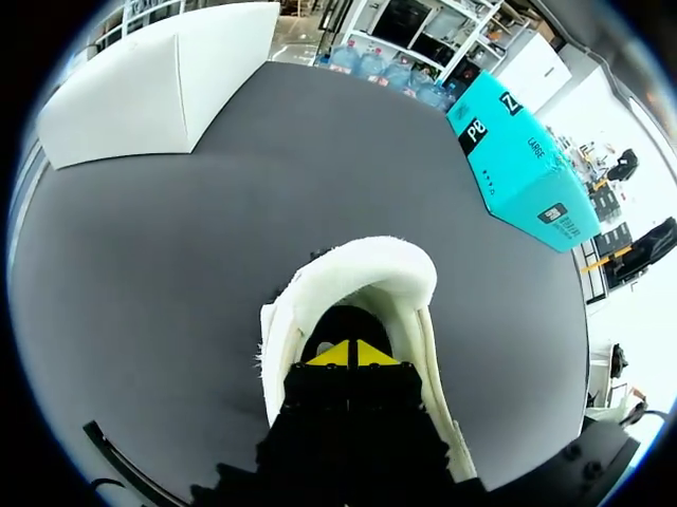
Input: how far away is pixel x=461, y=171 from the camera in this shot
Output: approximately 31.6 centimeters
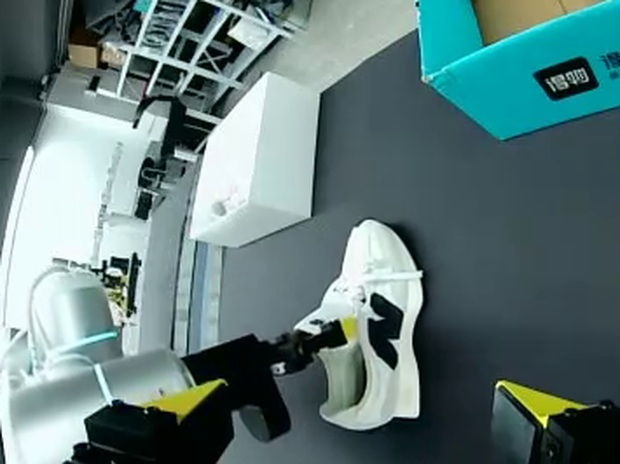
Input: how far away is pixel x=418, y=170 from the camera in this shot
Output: approximately 51.7 centimeters
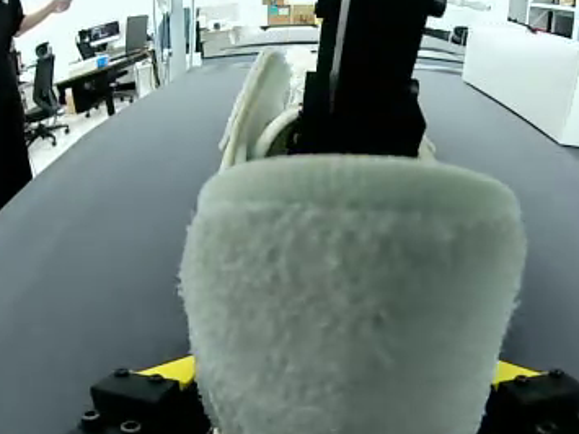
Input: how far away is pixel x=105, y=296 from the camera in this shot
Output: approximately 17.9 centimeters
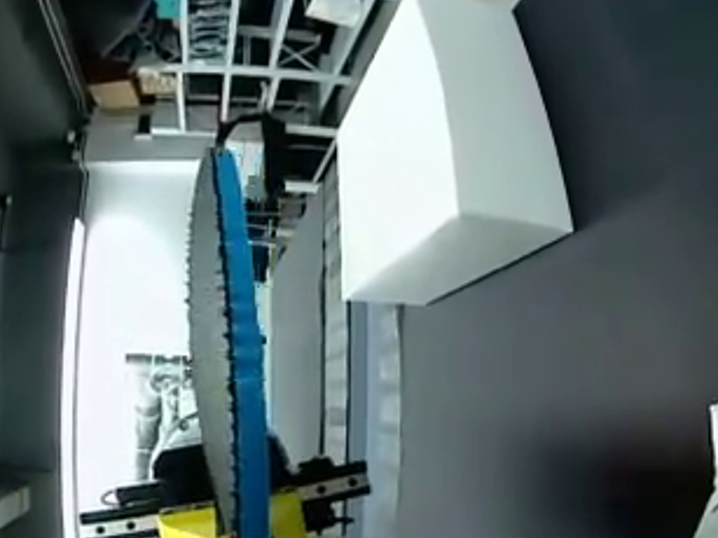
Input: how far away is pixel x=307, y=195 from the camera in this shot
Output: approximately 383.5 centimeters
